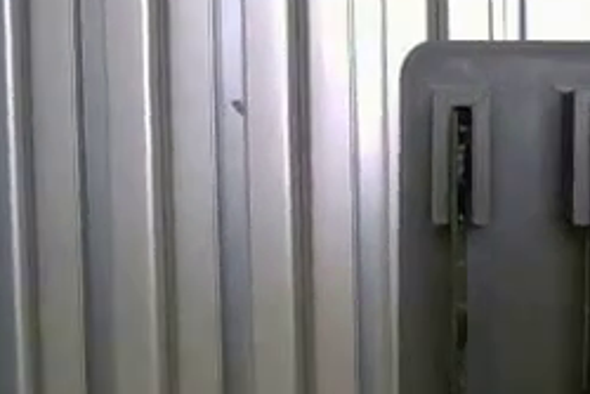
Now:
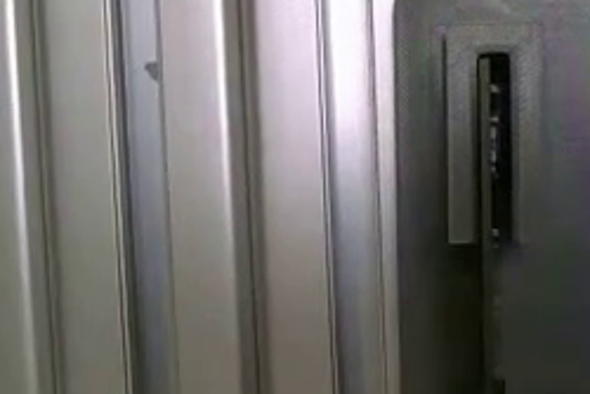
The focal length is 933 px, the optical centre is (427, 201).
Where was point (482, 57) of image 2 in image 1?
[454, 109]
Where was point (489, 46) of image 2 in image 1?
[459, 101]
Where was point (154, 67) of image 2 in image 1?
[240, 105]
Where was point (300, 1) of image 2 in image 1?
[339, 64]
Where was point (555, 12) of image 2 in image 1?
[505, 76]
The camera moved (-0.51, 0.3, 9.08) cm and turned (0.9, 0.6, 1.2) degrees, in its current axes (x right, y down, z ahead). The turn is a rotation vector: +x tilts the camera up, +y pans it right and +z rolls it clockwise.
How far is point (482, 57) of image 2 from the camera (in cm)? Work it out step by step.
Match in image 1: (454, 109)
Lens distortion: small
With the camera's turn undone = (454, 109) rotated by (-0.9, -0.6, -1.2) degrees = (442, 123)
Parallax in y = 123 - 57 = 66 px
Pixels from centre = 123 - 201 = -78 px
Depth = (focal length * move down - pixels from centre * move ahead) / parallax = (933 * 0.3 - (-78) * 9.08) / 66 = (279.9 - (-708.24)) / 66 = 988.14 / 66 = 15.0 cm
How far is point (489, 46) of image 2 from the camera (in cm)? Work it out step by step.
Match in image 1: (459, 101)
Lens distortion: small
With the camera's turn undone = (459, 101) rotated by (-0.9, -0.6, -1.2) degrees = (447, 115)
Parallax in y = 115 - 46 = 69 px
Pixels from centre = 115 - 201 = -86 px
Depth = (focal length * move down - pixels from centre * move ahead) / parallax = (933 * 0.3 - (-86) * 9.08) / 69 = (279.9 - (-780.88)) / 69 = 1060.78 / 69 = 15.4 cm
